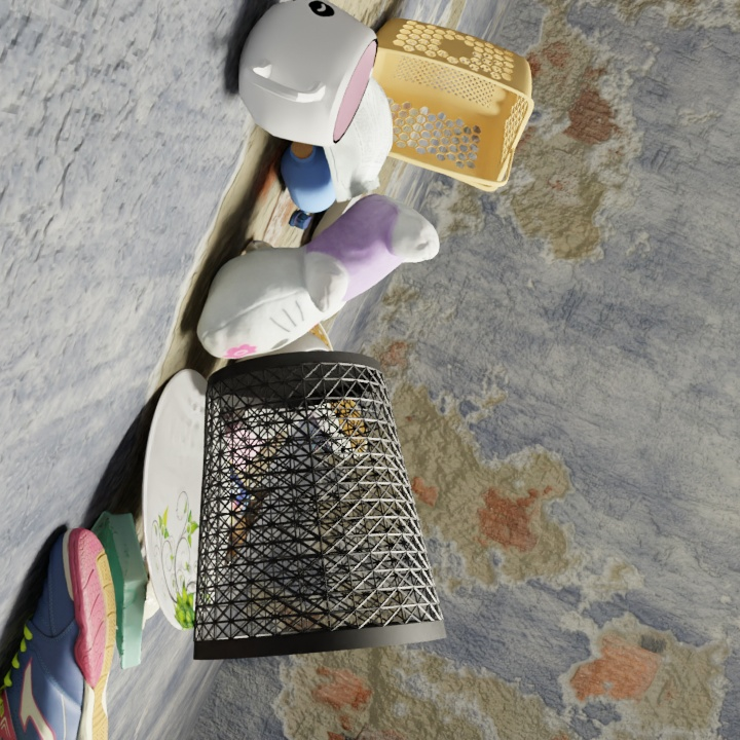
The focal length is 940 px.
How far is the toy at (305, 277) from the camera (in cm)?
79.2
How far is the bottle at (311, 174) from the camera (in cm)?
84.3
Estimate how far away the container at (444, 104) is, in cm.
99.2
